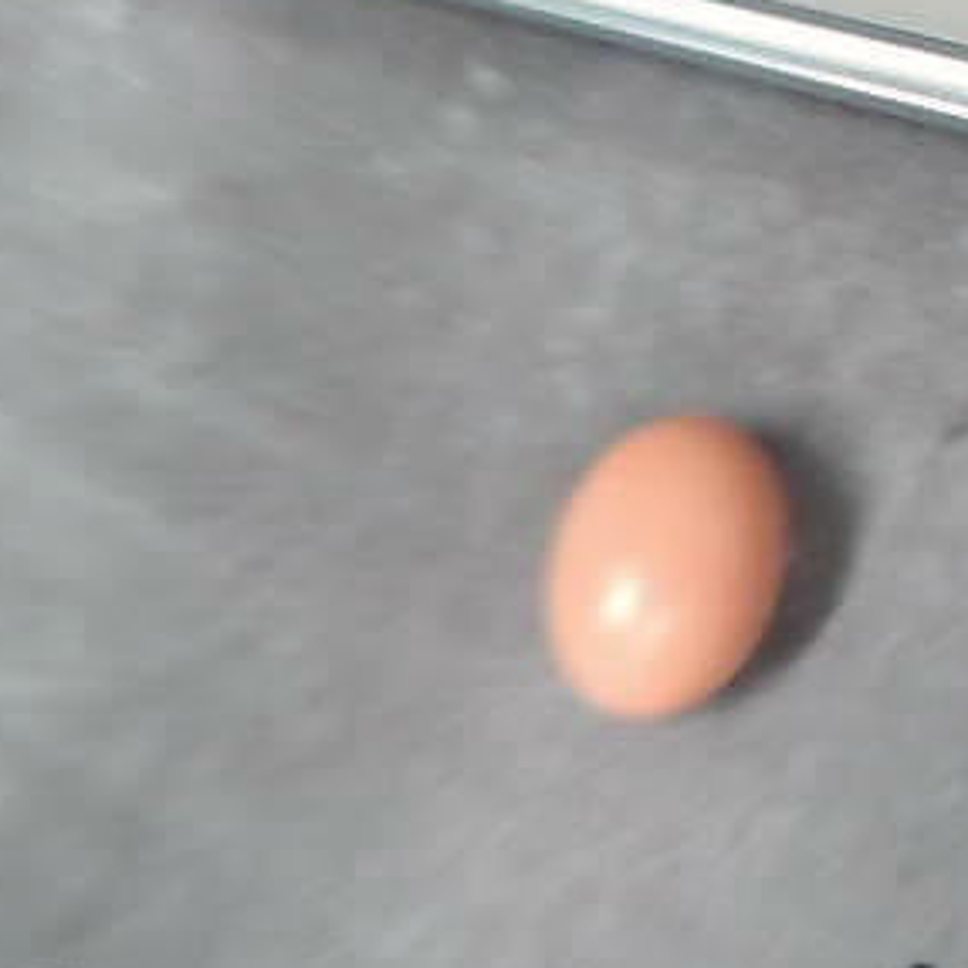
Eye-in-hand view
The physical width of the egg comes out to four centimetres.
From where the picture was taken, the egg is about twenty-eight centimetres away.
